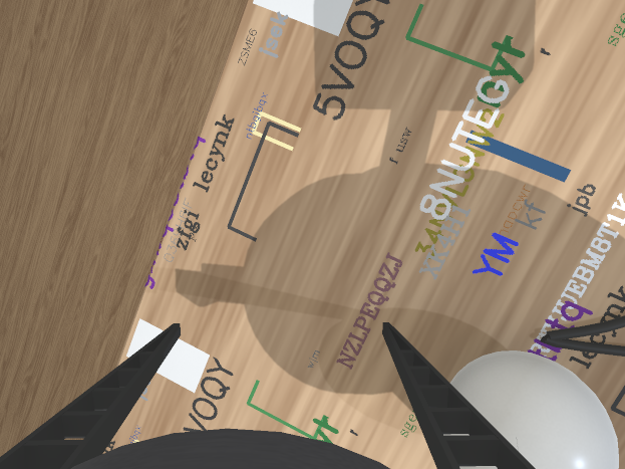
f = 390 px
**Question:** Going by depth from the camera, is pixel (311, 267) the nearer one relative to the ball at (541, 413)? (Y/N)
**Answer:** N

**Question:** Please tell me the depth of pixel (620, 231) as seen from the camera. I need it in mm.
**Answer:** 155

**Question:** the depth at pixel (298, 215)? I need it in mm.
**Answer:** 180

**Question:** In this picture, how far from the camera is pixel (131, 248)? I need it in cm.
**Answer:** 118.6

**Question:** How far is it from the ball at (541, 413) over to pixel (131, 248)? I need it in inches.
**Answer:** 48.5

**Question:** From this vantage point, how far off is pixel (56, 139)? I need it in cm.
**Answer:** 119.3

